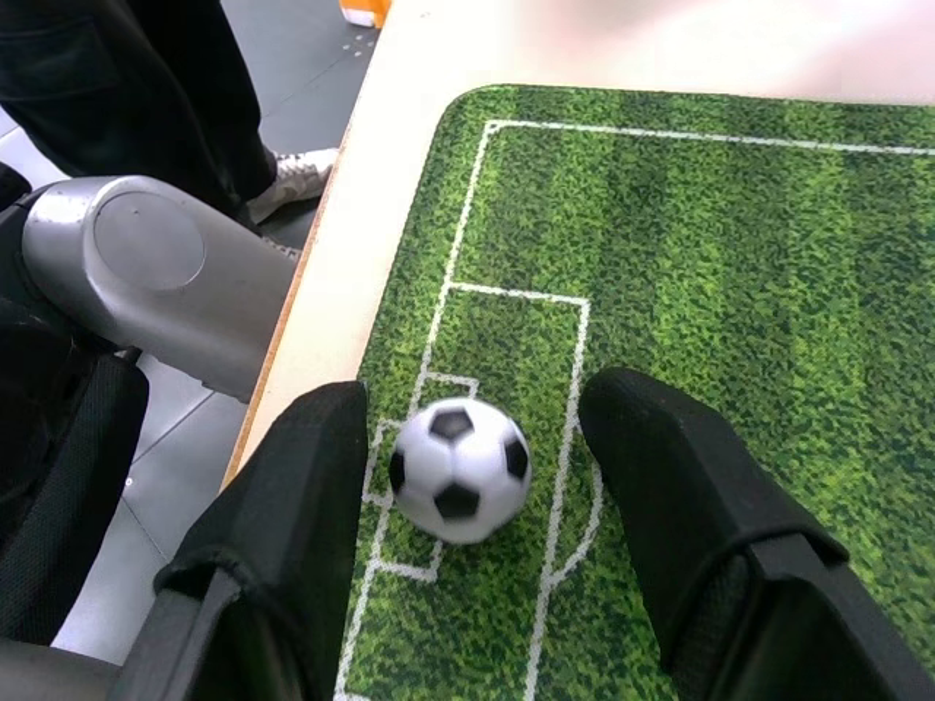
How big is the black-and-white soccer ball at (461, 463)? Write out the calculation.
Actual span ≈ 2.3 cm
Opposite edges: (437, 537), (483, 401)
Apparent span = √((483 − 437)² + (537 − 401)²) = 144 px
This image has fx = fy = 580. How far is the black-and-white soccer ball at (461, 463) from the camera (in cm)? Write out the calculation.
Depth = focal length × actual span ÷ apparent span = 580 × 2.3 ÷ 144 = 9.3 cm
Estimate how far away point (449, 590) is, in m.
0.10
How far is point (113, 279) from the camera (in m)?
0.27
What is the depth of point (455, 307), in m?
0.12
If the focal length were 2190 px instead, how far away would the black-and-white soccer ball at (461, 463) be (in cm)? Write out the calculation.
Depth = focal length × actual span ÷ apparent span = 2190 × 2.3 ÷ 144 = 35.0 cm
